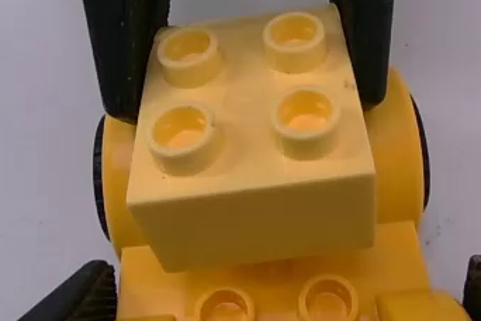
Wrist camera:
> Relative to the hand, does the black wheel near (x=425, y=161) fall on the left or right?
Right, I think.
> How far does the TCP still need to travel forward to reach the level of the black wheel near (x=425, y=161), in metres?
0.018 metres.
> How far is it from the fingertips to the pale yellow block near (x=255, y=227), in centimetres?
I'd put it at 2.2 centimetres.
